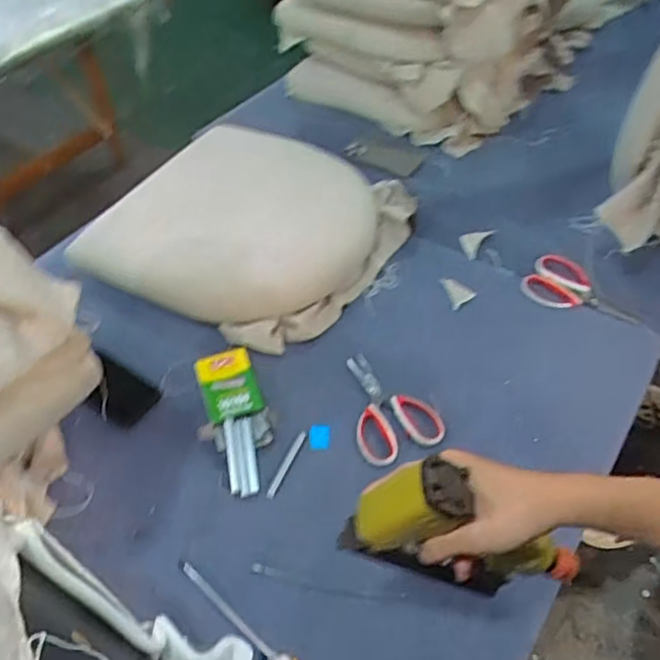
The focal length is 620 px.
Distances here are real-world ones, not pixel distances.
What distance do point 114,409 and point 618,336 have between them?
2.546 ft

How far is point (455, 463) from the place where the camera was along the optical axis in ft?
1.57

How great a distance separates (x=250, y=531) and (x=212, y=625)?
114mm

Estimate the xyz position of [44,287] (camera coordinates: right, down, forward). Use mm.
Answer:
(-264, -40, 575)

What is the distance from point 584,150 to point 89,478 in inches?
43.10

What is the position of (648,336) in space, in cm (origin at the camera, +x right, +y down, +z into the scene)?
(49.8, 1.1, 97.2)

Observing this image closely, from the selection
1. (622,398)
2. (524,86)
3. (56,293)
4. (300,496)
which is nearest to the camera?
(56,293)

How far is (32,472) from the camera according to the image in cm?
81.4

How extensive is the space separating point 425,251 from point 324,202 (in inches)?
7.75

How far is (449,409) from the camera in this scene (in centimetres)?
89.1

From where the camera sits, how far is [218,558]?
0.76 m

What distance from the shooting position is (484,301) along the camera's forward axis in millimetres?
1032

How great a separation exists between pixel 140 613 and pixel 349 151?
0.91 metres

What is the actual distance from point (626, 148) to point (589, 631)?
1.06 metres

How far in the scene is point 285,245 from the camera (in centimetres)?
103.4

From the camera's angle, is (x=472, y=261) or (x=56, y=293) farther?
(x=472, y=261)

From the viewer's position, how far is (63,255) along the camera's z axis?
3.422 ft

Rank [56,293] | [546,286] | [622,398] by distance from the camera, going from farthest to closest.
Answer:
1. [546,286]
2. [622,398]
3. [56,293]

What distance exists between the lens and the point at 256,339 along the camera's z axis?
957 mm

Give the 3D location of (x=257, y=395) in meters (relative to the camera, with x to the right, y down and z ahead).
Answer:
(-0.101, 0.092, 0.868)

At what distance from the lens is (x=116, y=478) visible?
82.6 cm

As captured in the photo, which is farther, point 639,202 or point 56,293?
point 639,202

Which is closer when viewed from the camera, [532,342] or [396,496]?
[396,496]
